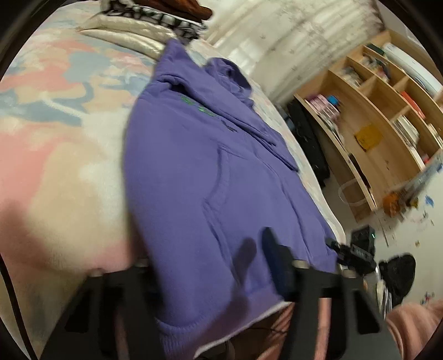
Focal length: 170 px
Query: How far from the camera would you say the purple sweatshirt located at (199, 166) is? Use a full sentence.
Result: Relative to the camera, the purple sweatshirt located at (199, 166) sits at a depth of 0.162 meters.
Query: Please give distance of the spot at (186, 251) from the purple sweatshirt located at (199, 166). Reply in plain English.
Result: Straight-line distance, the spot at (186, 251) to the purple sweatshirt located at (199, 166): 0.088 meters.
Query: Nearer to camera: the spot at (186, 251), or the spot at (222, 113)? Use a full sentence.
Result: Comparing the spot at (186, 251) with the spot at (222, 113), the nearer to the camera is the spot at (186, 251).
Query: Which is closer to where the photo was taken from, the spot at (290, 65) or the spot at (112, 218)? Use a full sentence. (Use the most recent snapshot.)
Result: Between the spot at (290, 65) and the spot at (112, 218), the one that comes first in depth is the spot at (112, 218).
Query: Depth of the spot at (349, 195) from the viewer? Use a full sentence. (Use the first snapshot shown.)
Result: The camera sees the spot at (349, 195) at a depth of 1.039 meters.
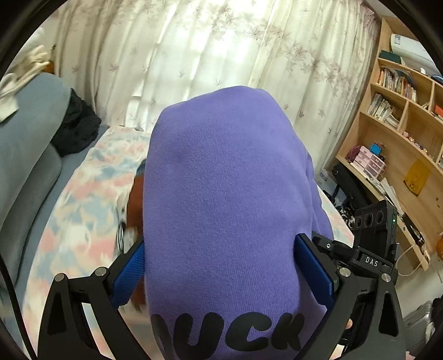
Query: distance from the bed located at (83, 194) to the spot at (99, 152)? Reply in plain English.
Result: Straight-line distance, the bed located at (83, 194) to the spot at (99, 152): 0.275 meters.
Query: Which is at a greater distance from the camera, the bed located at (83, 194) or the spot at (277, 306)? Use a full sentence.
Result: Of the bed located at (83, 194) and the spot at (277, 306), the camera is farther from the bed located at (83, 194).
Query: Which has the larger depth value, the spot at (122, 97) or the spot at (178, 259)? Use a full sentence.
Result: Out of the spot at (122, 97) and the spot at (178, 259), the one further from the camera is the spot at (122, 97).
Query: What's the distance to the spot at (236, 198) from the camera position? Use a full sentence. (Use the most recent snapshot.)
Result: Relative to the camera, the spot at (236, 198) sits at a depth of 0.095 meters.
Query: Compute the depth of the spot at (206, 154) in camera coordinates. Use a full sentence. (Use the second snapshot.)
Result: The camera is separated from the spot at (206, 154) by 0.103 meters.
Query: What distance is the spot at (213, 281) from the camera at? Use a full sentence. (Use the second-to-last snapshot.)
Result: By my estimate, the spot at (213, 281) is 0.094 meters from the camera.
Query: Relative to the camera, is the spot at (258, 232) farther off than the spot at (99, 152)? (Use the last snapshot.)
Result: No
